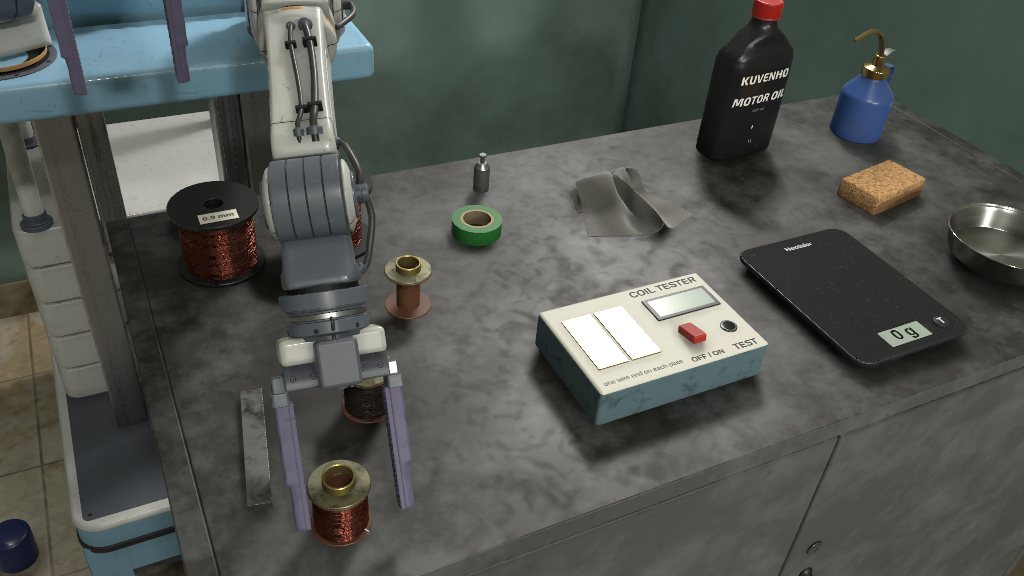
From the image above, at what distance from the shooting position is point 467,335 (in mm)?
937

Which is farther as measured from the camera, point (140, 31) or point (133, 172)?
point (133, 172)

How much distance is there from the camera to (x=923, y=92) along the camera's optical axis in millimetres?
1755

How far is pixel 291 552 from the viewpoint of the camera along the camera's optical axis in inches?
27.97

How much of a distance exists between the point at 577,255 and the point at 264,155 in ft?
2.205

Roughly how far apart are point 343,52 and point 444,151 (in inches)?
53.31

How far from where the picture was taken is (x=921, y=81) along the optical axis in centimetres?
175.4

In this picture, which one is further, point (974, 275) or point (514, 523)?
point (974, 275)

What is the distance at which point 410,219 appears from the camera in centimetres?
110.4

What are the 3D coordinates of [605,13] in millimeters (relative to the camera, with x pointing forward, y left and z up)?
(2507, -266, 781)

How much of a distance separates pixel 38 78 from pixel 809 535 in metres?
1.051

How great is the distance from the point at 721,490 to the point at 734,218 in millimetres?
435

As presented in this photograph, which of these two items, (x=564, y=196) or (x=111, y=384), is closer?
(x=564, y=196)

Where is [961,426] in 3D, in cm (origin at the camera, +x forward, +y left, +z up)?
(102.3, -52.2, -16.1)

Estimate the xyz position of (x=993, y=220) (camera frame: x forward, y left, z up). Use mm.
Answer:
(1165, -637, 89)

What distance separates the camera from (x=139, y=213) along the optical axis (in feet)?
5.133

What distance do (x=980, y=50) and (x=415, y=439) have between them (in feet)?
4.523

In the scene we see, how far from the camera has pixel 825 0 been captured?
75.97 inches

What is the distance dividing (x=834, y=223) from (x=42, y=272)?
1.310 meters

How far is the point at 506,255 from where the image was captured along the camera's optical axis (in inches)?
41.66

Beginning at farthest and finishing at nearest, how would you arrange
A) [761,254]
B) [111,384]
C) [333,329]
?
[111,384] > [761,254] > [333,329]

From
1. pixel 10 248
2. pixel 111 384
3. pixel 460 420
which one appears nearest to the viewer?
pixel 460 420

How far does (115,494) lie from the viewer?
1.562 metres
